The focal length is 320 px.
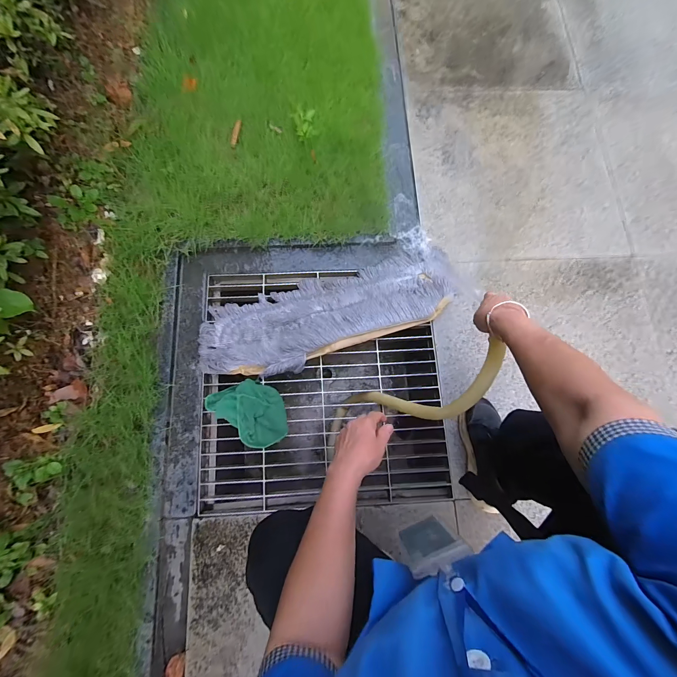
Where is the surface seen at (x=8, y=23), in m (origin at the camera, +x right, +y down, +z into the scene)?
(-0.575, -0.549, 0.550)

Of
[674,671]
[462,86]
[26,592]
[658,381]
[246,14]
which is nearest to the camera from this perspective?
[674,671]

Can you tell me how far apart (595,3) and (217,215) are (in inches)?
56.22

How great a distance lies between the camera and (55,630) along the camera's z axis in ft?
2.033

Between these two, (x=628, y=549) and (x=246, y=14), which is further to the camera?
(x=246, y=14)

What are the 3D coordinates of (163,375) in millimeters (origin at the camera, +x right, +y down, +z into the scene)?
(-425, 91, 765)

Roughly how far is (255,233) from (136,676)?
3.215 ft

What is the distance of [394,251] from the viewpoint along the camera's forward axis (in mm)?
863

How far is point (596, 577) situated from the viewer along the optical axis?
212 millimetres

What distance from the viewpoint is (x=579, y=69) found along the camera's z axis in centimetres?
99.0

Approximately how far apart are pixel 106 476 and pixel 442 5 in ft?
5.556

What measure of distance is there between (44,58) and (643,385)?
1672mm

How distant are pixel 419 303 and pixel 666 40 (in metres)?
1.275

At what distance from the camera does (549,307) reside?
834 millimetres

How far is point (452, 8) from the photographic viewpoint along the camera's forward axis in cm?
105.5

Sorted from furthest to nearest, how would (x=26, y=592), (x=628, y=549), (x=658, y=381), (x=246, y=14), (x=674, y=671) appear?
(x=246, y=14) → (x=658, y=381) → (x=26, y=592) → (x=628, y=549) → (x=674, y=671)

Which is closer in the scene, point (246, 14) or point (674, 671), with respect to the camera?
point (674, 671)

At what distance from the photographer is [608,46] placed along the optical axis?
1009mm

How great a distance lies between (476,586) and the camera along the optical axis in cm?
27.3

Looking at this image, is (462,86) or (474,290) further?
(462,86)

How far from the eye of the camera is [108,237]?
82.4 cm

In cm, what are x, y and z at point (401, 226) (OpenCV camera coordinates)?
(17.7, -31.4, 88.2)

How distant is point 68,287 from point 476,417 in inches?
40.79
